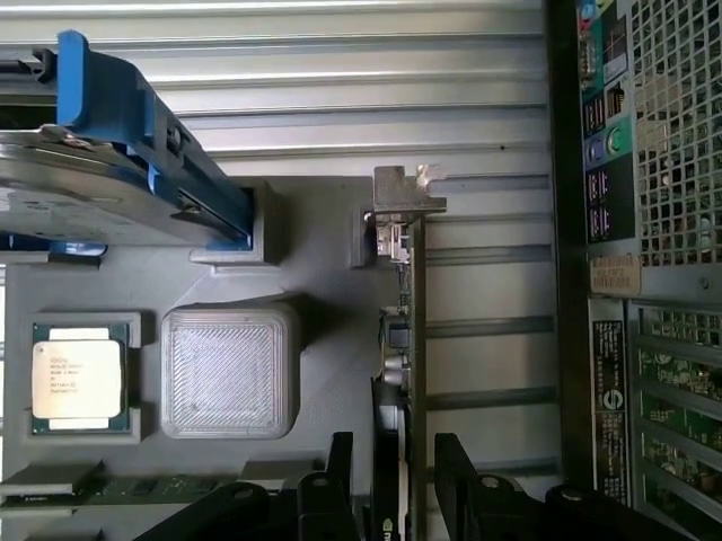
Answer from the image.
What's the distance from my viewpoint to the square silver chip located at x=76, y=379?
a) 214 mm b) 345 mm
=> a) 214 mm
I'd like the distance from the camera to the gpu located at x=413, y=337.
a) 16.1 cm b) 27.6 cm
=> a) 16.1 cm
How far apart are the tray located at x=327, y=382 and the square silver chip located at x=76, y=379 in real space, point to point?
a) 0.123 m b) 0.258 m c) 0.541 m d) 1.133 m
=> a) 0.123 m
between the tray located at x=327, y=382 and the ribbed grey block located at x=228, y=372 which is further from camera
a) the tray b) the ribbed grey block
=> a) the tray
